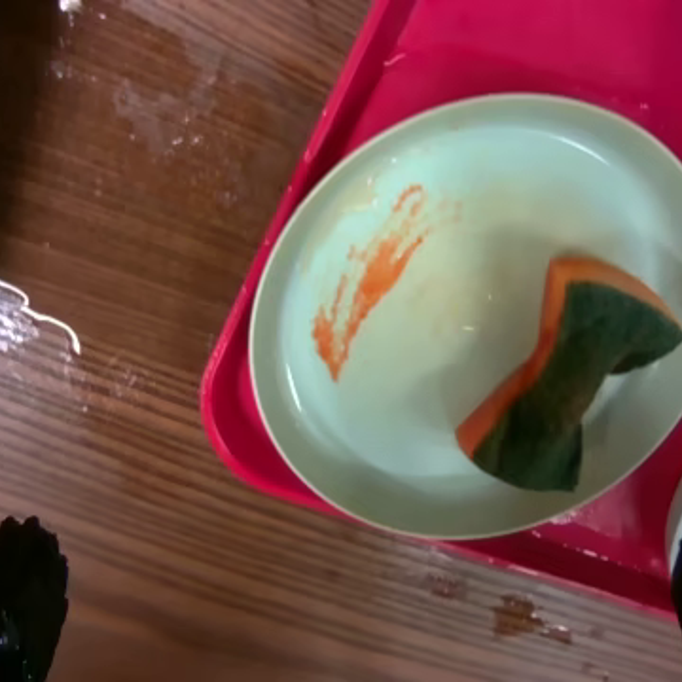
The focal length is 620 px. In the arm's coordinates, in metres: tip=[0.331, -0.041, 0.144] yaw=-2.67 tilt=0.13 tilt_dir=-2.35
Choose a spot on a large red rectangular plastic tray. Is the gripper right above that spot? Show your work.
Large red rectangular plastic tray: pixel (646, 57)
Spot straight below the gripper: (317, 271)
Gap right in the image ≈ 0.117 m
Gap up in the image ≈ 0.075 m
Image right, in the arm's axes = (cos(yaw), sin(yaw)) = (cos(-2.67), sin(-2.67)) = (-0.891, -0.454)
Image up, in the arm's axes = (-sin(yaw), cos(yaw)) = (0.454, -0.891)
Move = gap right × image right + gap up × image up = 0.117 × (-0.891, -0.454) + 0.075 × (0.454, -0.891) = (-0.070, -0.120) m
Goal = tip + move = (0.331, -0.041) + (-0.070, -0.120) = (0.261, -0.161) m
Distance to move = √((-0.070)² + (-0.120)²) = 0.139 m
Lined up (within 0.02 m)? 0.139 ≥ 0.02, so no
